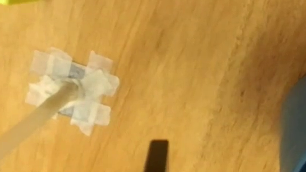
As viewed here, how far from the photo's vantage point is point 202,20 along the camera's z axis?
212 millimetres

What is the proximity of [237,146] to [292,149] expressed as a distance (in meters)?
0.079

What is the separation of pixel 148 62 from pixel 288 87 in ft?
0.248

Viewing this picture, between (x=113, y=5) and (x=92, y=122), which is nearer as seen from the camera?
(x=113, y=5)

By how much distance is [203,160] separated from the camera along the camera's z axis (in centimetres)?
24.0

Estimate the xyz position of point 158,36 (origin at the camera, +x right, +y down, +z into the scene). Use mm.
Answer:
(3, -26, 218)

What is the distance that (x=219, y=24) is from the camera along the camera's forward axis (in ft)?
0.695

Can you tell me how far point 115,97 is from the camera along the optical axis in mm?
234

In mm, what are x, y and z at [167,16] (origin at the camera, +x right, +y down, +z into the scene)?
(8, -35, 214)

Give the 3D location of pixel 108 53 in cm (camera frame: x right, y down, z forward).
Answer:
(-2.3, -1.7, 22.6)

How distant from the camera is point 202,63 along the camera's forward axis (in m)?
0.220

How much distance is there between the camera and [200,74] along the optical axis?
22.2 centimetres

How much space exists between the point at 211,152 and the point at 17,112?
0.372ft

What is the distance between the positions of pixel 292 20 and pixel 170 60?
0.214 feet

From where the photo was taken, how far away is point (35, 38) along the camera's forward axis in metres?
0.228

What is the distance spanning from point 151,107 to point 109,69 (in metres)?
0.031

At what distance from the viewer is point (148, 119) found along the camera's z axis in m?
0.236

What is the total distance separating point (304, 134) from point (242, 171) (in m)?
0.093

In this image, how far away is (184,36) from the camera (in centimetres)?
21.7

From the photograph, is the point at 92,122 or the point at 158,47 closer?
the point at 158,47
